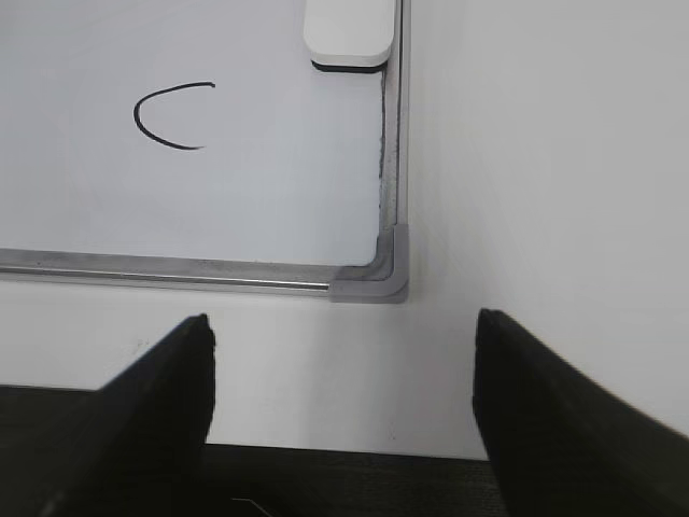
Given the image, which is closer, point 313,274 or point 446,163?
point 313,274

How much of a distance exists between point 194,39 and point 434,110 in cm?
18.0

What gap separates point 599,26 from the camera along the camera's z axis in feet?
1.257

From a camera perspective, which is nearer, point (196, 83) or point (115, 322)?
point (115, 322)

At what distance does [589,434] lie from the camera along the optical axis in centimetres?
7.4

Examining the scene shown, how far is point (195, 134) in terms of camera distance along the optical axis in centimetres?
35.4

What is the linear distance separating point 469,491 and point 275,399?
11.4 cm

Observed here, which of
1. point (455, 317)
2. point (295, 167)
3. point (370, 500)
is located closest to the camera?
point (370, 500)

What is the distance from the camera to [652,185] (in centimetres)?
33.5

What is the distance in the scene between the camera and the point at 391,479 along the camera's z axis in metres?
0.280

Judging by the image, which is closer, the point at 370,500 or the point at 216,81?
the point at 370,500

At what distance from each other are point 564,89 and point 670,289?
0.483 feet

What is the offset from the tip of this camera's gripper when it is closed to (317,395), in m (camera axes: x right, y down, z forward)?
(-0.016, 0.062, 0.174)

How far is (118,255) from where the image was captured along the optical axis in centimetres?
32.4

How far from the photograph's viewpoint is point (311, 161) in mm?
344

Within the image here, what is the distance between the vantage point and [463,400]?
0.291 m

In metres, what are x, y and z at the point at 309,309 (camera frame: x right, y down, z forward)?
(-0.022, 0.042, 0.313)

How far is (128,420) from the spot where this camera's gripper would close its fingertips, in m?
0.054

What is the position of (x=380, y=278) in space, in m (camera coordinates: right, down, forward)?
(0.019, 0.023, 0.305)

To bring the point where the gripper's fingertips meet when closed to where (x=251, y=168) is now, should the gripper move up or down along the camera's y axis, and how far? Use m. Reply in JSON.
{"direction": "up", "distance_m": 0.071}

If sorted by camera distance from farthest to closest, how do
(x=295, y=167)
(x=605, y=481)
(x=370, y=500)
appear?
(x=295, y=167)
(x=370, y=500)
(x=605, y=481)

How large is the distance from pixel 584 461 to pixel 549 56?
35.8 cm

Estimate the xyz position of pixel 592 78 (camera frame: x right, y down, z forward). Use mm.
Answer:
(169, -110, 367)

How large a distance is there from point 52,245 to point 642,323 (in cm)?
35.4

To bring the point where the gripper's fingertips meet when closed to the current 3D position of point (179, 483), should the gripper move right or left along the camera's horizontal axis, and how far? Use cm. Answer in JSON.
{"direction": "left", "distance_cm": 3.0}

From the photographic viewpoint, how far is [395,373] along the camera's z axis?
29.8cm
